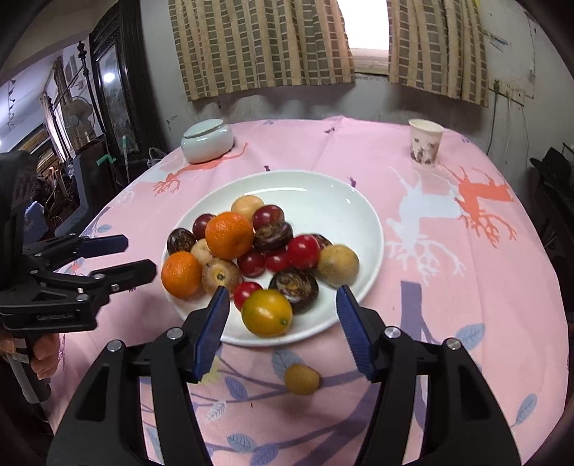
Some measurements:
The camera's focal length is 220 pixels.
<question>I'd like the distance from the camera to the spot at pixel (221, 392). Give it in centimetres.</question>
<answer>15.2 centimetres or so.</answer>
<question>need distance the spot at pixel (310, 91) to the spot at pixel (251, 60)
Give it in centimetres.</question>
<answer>approx 34.6 centimetres</answer>
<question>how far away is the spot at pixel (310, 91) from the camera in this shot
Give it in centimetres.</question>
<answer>Around 90.6 centimetres.</answer>
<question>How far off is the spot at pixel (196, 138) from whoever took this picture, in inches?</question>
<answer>The depth is 18.2 inches.</answer>
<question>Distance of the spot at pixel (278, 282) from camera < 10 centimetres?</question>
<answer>no</answer>
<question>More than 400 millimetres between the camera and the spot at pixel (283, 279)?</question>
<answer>no</answer>
